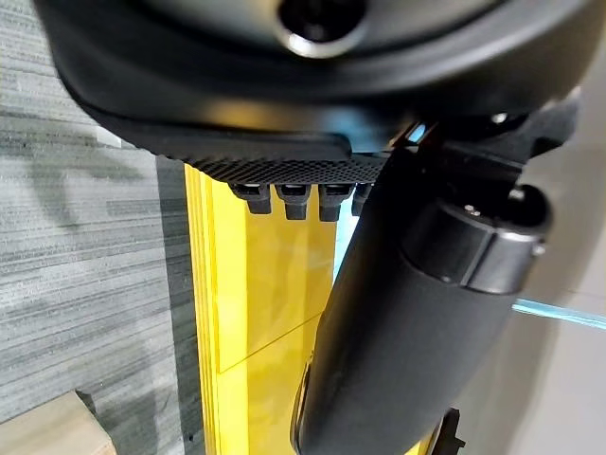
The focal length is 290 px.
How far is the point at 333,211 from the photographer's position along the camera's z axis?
16.0 centimetres

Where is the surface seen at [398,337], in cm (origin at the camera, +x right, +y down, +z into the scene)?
(1.7, 2.1, 6.1)

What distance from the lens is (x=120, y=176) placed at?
0.563 m

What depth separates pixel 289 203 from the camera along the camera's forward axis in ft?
0.512

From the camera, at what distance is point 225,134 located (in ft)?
0.199

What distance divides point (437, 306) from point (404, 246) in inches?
0.53

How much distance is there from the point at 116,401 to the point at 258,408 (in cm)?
31.4

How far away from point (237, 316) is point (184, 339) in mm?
254

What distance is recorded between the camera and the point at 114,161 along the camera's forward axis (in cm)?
54.9

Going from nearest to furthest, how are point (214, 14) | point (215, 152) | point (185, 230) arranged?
point (214, 14) → point (215, 152) → point (185, 230)

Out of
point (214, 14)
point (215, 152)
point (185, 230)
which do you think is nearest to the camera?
point (214, 14)

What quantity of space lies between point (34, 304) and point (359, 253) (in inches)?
26.33

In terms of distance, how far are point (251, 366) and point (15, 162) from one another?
56.9cm

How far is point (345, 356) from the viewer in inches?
2.76

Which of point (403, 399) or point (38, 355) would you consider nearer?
point (403, 399)

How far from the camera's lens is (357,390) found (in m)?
0.072

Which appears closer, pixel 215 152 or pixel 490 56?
pixel 490 56

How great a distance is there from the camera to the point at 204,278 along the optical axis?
0.537m

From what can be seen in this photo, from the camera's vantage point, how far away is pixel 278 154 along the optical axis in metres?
0.068

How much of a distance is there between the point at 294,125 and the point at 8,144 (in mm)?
614

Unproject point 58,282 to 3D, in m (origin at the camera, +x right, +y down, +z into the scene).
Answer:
(-0.469, 0.077, 0.517)

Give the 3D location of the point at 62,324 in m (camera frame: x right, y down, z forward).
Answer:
(-0.477, 0.157, 0.532)

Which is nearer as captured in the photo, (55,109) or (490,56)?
(490,56)
